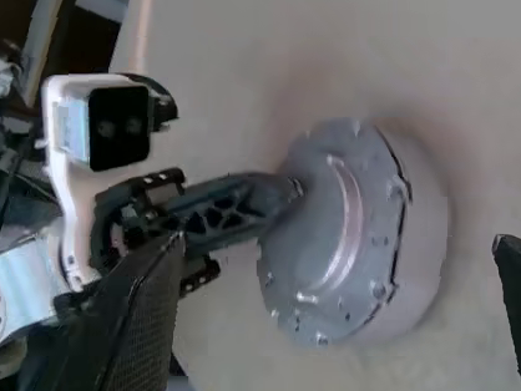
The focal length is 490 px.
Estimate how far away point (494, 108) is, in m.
0.191
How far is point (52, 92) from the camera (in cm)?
22.7
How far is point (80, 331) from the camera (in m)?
0.071
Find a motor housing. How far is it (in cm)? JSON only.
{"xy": [418, 238], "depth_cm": 17.9}
